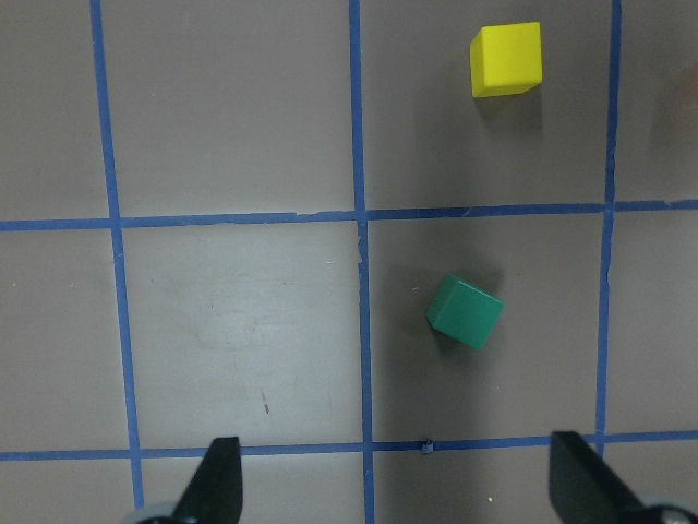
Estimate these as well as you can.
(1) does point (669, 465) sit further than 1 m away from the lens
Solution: No
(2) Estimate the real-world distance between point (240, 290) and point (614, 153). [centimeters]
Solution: Close to 38.6 cm.
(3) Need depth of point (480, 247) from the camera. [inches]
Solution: Roughly 19.5 in.
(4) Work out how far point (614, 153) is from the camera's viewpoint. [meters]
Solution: 0.485 m.
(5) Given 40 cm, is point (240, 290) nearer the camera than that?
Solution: No
